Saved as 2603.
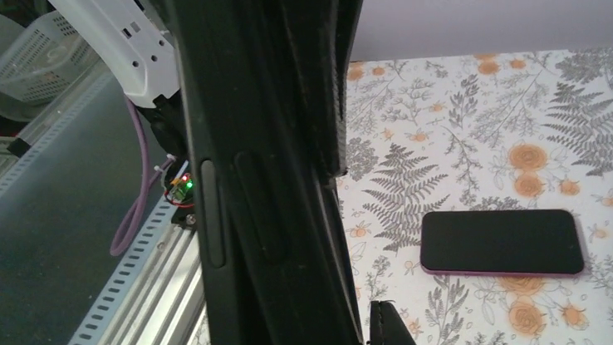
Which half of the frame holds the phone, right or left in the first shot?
Right.
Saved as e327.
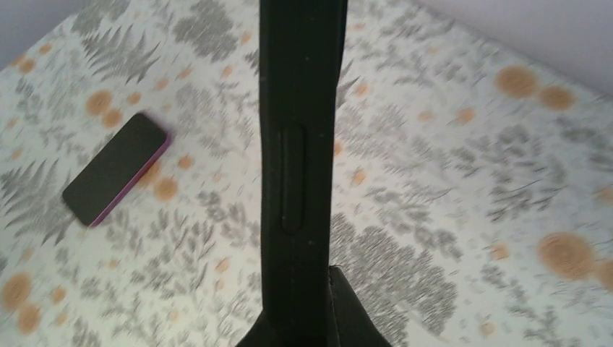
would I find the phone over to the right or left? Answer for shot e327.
Left.
